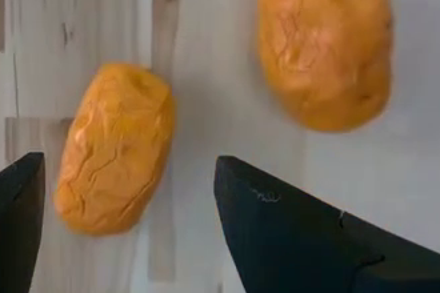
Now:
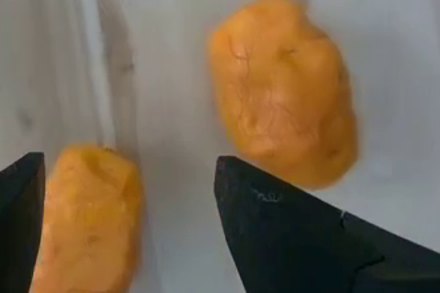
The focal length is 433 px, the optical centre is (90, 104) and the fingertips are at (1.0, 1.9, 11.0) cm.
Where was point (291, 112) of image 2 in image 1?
[334, 52]
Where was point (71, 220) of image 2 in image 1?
[107, 127]
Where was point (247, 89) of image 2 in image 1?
[295, 26]
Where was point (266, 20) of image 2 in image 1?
out of view
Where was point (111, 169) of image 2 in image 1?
[150, 87]
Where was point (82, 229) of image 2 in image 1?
[116, 137]
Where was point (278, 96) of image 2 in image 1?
[325, 35]
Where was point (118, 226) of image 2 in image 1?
[152, 139]
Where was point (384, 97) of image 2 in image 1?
[416, 59]
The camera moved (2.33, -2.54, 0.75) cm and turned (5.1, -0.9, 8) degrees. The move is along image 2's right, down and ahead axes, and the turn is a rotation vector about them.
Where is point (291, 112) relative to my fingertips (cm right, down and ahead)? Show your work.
Same point in image 1: (334, 52)
Lens distortion: small
With the camera's turn undone = (334, 52) rotated by (-5.1, 0.9, -8) degrees = (334, 57)
Shift in y = 57 − 112 = -55 px
Pixels from centre = 57 − 104 = -47 px
Depth = (focal length × move down − pixels from centre × move ahead) ÷ shift = (433 × (-2.54) − (-47) × 0.75) ÷ (-55) = (-1099.82 − (-35.25)) ÷ (-55) = -1064.57 ÷ (-55) = 19.4 cm
Right of the camera = (x − centre x) × depth ÷ focal length = (291 − 90) × 19.4 ÷ 433 = 9.0 cm
Down from the camera = (y − centre y) × depth ÷ focal length = (112 − 104) × 19.4 ÷ 433 = 0.4 cm
Offset = (right, down, depth) − fingertips = (9.0, 0.4, 19.4) − (1.0, 1.9, 11.0) = (8.0, -1.5, 8.4) cm
Between the fingers? no
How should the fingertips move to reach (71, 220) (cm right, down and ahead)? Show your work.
Same point in image 1: (107, 127)
Lens distortion: small
With the camera's turn undone = (107, 127) rotated by (-5.1, 0.9, -8) degrees = (120, 163)
Shift in y = 163 − 220 = -57 px
Pixels from centre = 163 − 104 = 59 px
Depth = (focal length × move down − pixels from centre × move ahead) ÷ shift = (433 × (-2.54) − 59 × 0.75) ÷ (-57) = (-1099.82 − 44.25) ÷ (-57) = -1144.07 ÷ (-57) = 20.1 cm
Right of the camera = (x − centre x) × depth ÷ focal length = (71 − 90) × 20.1 ÷ 433 = -0.9 cm
Down from the camera = (y − centre y) × depth ÷ focal length = (220 − 104) × 20.1 ÷ 433 = 5.4 cm
Offset = (right, down, depth) − fingertips = (-0.9, 5.4, 20.1) − (1.0, 1.9, 11.0) = (-1.9, 3.5, 9.1) cm
Between the fingers? no
